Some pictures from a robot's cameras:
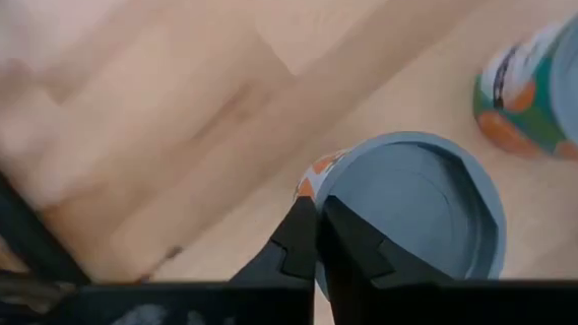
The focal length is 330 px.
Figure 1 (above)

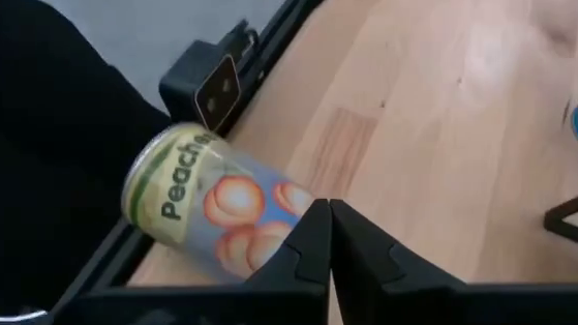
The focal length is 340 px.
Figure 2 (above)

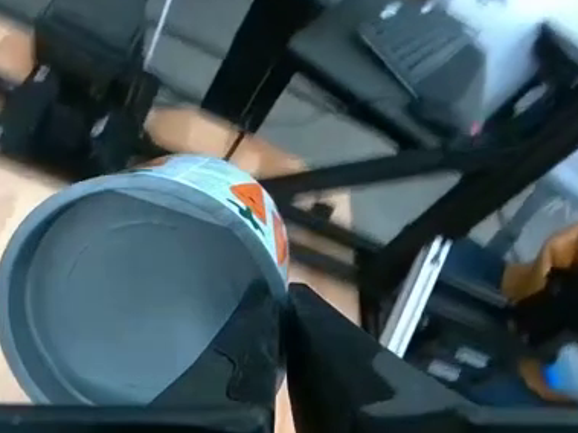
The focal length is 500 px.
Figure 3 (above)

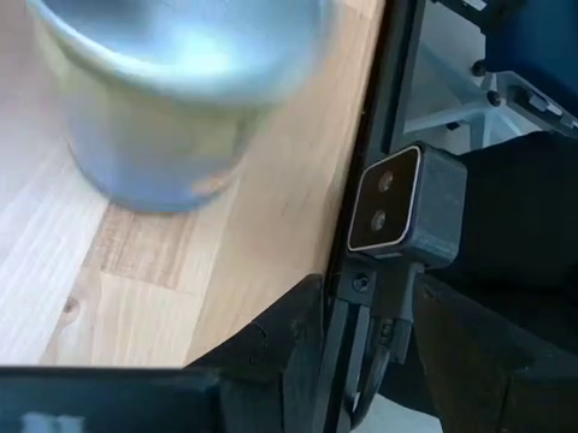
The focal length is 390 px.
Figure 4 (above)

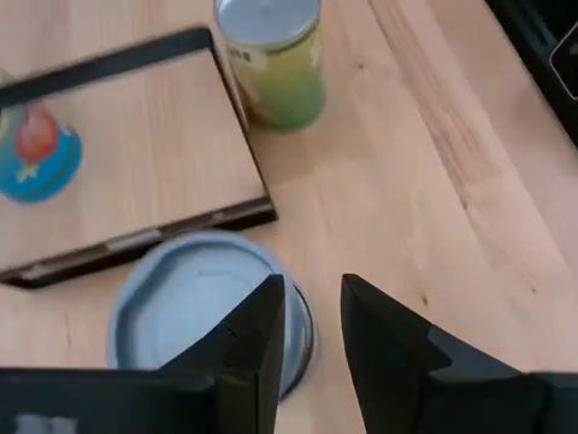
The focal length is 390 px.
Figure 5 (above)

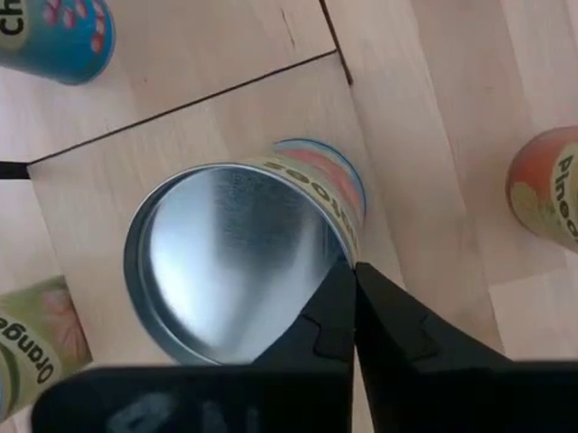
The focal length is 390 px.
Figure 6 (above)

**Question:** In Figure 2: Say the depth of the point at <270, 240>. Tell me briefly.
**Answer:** Maybe 0.157 metres.

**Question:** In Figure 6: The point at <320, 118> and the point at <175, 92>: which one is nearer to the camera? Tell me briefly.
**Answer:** I'd say the point at <320, 118>.

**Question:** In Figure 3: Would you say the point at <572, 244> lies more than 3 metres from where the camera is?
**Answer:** no

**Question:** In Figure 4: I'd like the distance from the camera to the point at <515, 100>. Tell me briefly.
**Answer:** The depth is 0.862 metres.

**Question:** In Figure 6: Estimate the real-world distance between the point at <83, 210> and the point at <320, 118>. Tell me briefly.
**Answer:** Straight line: 0.151 metres.

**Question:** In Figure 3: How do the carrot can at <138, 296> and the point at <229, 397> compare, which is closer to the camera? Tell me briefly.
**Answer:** It's the point at <229, 397>.

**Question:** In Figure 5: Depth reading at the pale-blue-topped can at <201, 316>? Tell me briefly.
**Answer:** The camera is 0.132 metres from the pale-blue-topped can at <201, 316>.

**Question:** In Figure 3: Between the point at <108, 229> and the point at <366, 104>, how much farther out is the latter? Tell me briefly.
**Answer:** Roughly 0.652 metres.

